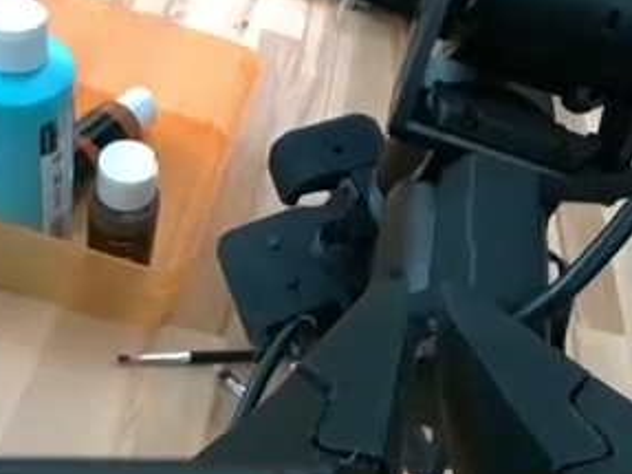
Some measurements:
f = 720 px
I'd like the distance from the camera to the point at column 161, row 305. About 15.1in.
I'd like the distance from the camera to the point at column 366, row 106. About 22.0in.
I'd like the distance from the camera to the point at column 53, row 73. About 11.9in.
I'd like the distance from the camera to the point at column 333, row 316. About 11.0in.
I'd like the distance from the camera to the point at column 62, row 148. About 13.0in.
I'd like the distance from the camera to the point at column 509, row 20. About 7.6in.
